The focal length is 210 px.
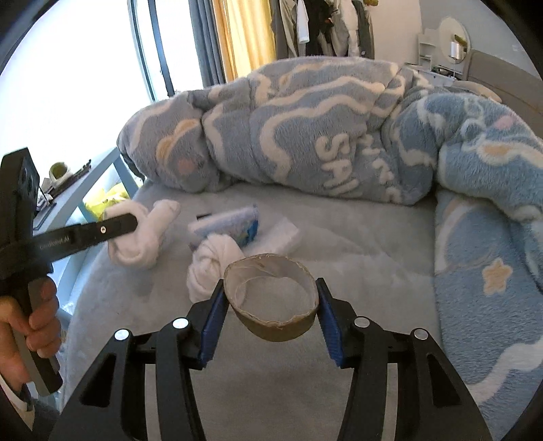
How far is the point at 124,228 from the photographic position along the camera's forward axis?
0.157 metres

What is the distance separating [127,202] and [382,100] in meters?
0.371

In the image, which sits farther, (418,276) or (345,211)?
(345,211)

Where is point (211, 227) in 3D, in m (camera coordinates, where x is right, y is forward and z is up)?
(-0.052, 0.180, 0.002)

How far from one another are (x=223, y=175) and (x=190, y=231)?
0.152m

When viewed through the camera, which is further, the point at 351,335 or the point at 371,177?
the point at 371,177

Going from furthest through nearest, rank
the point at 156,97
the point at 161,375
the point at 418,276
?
the point at 156,97 > the point at 418,276 > the point at 161,375

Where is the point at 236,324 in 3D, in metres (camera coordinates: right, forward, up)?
(-0.028, 0.159, -0.079)

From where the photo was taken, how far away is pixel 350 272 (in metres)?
0.190

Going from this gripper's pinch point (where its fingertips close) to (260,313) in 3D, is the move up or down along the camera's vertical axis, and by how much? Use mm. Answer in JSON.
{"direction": "down", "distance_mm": 35}

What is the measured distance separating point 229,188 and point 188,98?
0.517 ft

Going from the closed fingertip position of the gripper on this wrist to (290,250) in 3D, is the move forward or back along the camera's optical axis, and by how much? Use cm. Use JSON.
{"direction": "forward", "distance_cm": 7.6}

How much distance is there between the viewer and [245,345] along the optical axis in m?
0.145

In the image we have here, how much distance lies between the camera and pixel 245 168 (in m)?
0.263

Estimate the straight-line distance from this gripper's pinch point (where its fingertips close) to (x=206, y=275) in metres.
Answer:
0.057

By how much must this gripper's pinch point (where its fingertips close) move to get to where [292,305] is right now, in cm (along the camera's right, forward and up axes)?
(1.8, 4.0, -2.9)

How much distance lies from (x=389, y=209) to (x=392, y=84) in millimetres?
225

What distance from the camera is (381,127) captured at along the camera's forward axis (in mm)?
264

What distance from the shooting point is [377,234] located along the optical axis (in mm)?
224

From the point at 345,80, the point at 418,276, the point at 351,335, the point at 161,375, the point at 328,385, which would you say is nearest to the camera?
the point at 161,375

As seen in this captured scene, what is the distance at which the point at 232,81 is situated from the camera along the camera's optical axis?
0.873 ft

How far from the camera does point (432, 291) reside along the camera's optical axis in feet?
0.509

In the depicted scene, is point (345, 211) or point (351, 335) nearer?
point (351, 335)

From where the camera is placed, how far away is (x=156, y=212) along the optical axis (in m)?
0.177

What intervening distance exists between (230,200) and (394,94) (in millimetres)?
320

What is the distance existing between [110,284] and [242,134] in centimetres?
25.1

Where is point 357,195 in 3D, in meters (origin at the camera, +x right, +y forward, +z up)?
(0.117, 0.264, 0.045)
